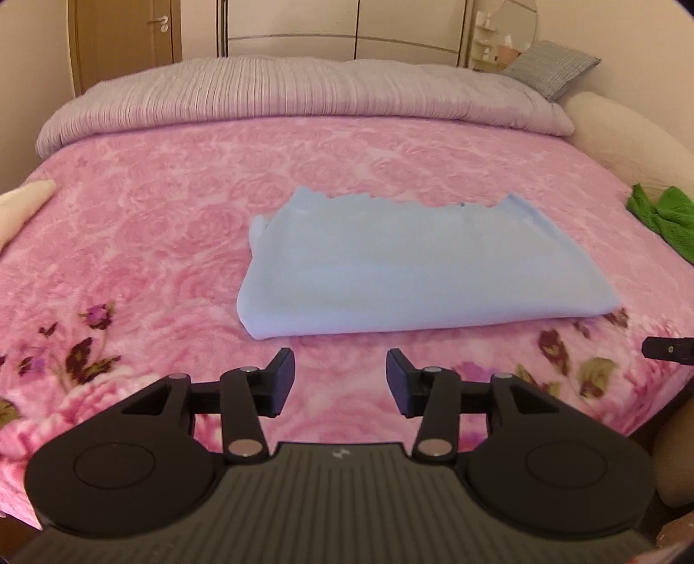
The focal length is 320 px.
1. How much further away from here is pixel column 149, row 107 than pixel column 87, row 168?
0.121 meters
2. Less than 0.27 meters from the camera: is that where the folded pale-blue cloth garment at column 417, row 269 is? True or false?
false
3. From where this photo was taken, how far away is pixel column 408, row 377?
0.106 meters
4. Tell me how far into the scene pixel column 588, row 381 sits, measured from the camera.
0.264 meters
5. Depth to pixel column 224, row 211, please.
0.441 meters
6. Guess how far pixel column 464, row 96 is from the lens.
0.872 meters
